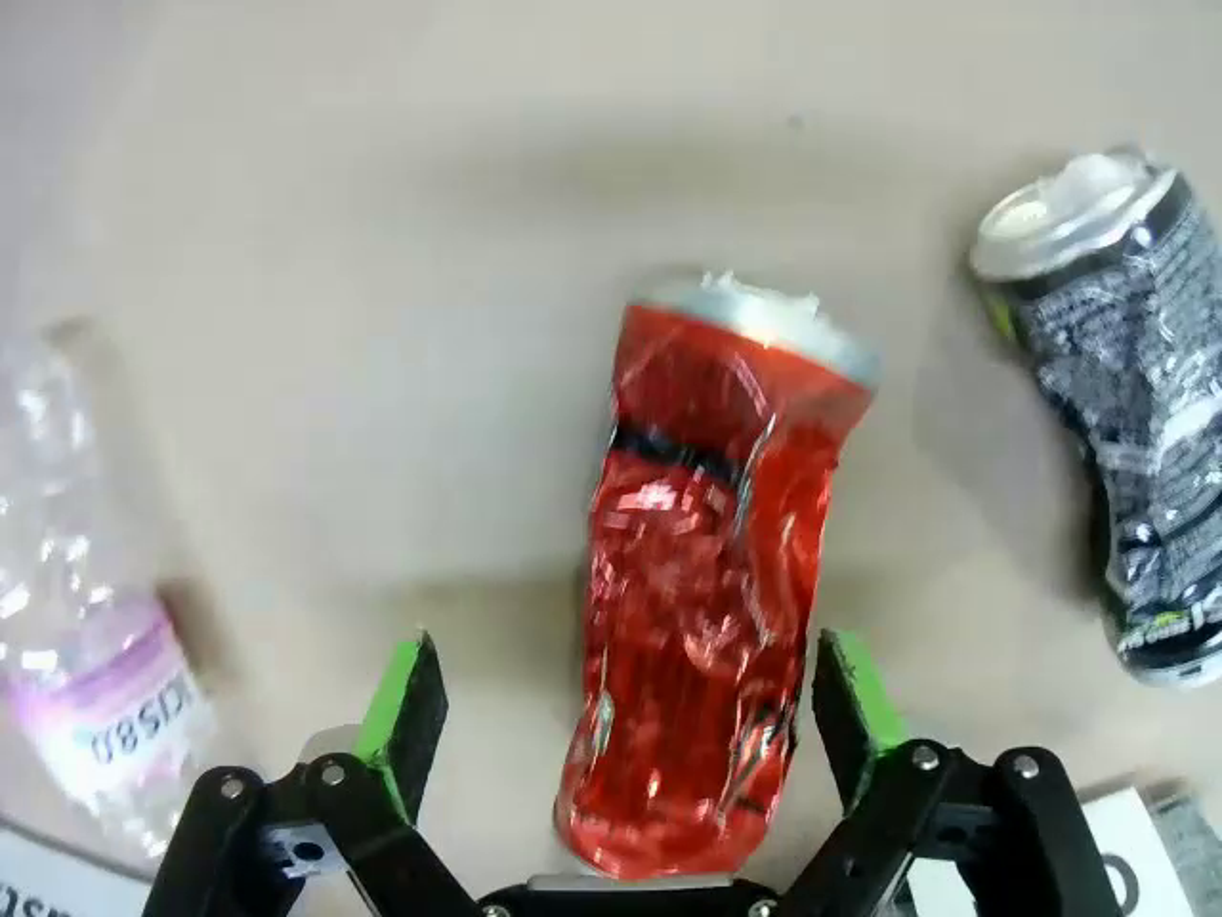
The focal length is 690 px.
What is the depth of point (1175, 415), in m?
0.114
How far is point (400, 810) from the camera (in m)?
0.083
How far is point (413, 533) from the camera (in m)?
0.160
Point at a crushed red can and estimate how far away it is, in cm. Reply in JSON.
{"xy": [711, 583], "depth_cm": 12.4}
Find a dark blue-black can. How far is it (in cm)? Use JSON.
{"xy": [1125, 461], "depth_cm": 12.8}
